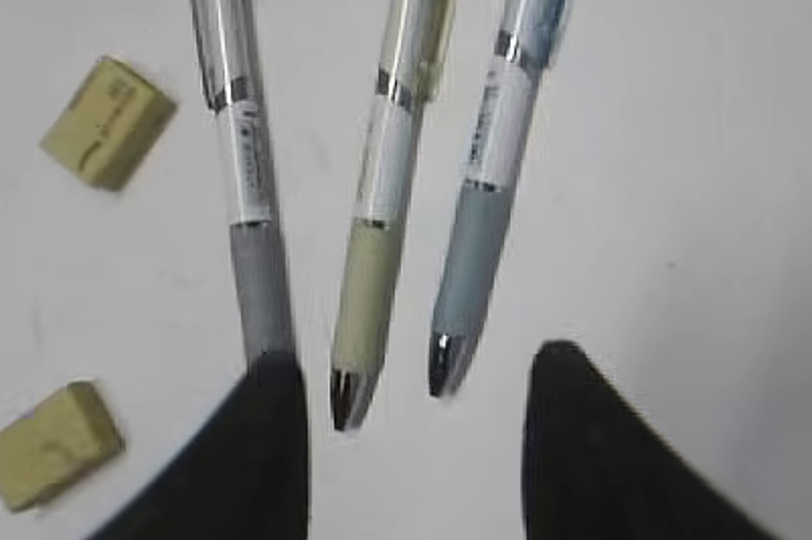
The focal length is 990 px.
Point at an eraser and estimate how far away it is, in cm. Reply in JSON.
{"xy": [114, 116], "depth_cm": 28.4}
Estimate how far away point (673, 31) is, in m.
0.26
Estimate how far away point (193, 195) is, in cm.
28.6
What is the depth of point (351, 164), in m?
0.28
